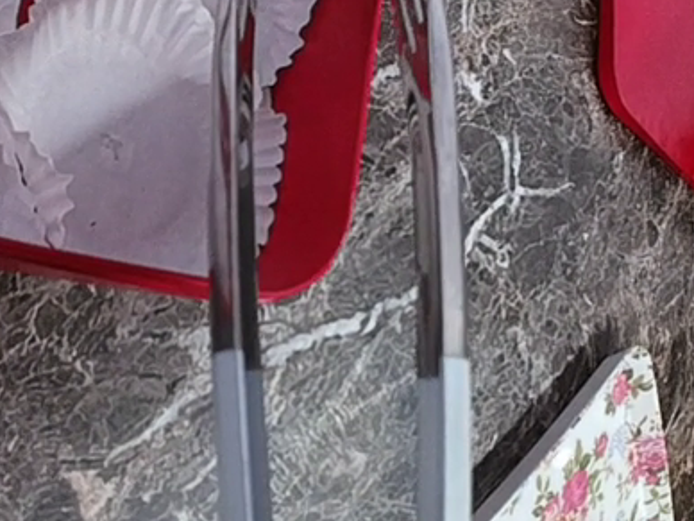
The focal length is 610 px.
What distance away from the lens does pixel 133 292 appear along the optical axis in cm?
15.7

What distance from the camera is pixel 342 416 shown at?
19.9 centimetres

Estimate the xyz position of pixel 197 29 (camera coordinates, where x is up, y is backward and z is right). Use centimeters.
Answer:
(5.8, -14.3, -3.7)

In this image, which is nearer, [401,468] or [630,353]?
[401,468]

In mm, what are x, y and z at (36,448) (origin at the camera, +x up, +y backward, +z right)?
(-48, -140, -80)

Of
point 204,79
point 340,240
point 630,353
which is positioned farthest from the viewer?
point 630,353

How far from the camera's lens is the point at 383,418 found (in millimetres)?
209

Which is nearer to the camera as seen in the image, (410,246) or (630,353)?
(410,246)

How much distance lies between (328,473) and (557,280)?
0.464ft

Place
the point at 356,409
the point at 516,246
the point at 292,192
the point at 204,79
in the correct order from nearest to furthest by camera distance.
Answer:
1. the point at 292,192
2. the point at 204,79
3. the point at 356,409
4. the point at 516,246

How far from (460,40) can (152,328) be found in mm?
162

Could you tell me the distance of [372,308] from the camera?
206mm

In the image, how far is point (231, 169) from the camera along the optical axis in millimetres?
65

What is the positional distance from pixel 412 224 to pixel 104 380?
0.383ft

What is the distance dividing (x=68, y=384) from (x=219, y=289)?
10.6 cm

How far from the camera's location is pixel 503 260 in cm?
24.7

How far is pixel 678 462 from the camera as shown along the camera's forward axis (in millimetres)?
372

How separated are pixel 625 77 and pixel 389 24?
0.17m

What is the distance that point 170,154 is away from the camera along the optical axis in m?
0.16

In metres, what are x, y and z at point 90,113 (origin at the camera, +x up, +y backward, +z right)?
(0.039, -0.148, -0.067)

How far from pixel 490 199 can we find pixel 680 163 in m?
0.18

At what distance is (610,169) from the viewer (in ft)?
0.99
